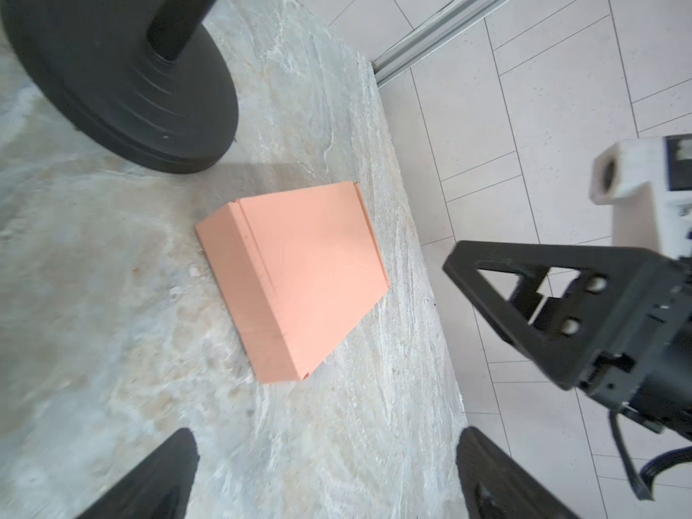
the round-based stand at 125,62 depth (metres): 0.148
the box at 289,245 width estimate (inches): 4.1
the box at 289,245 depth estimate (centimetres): 18.4
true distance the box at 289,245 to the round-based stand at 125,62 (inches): 4.8
